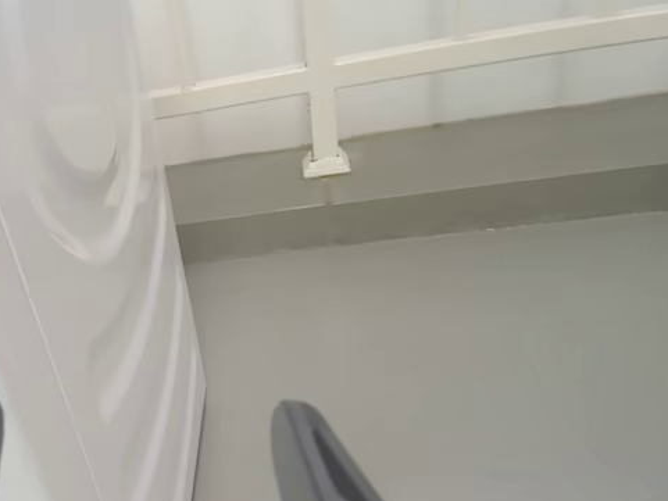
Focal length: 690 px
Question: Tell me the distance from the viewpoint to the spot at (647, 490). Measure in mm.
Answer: The spot at (647, 490) sits about 697 millimetres away.

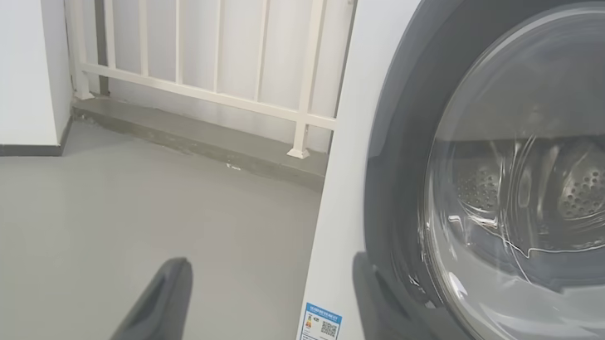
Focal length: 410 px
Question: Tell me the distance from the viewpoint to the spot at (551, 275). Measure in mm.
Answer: The spot at (551, 275) sits about 547 millimetres away.

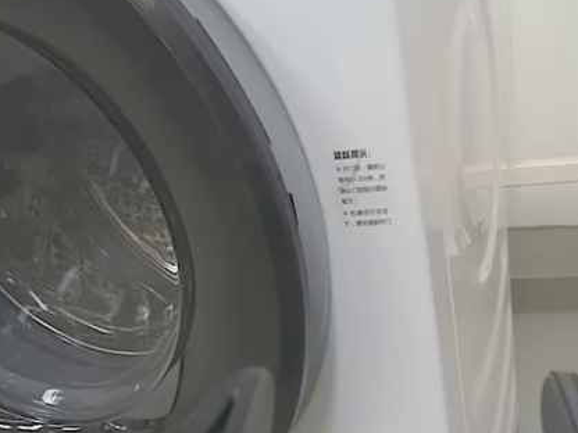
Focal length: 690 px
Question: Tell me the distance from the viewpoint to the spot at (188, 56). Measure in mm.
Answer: The spot at (188, 56) sits about 360 millimetres away.

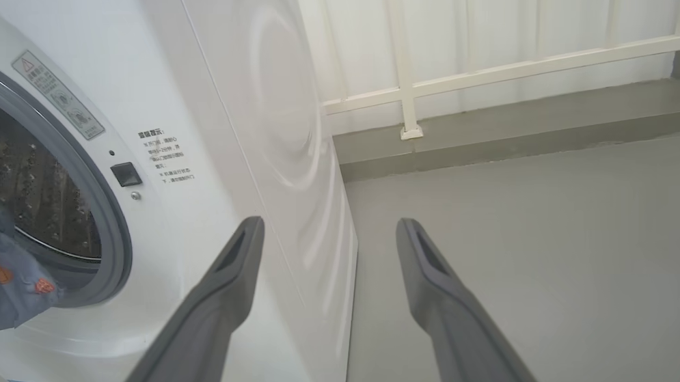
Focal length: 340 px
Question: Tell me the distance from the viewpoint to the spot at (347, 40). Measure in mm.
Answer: The spot at (347, 40) sits about 1150 millimetres away.

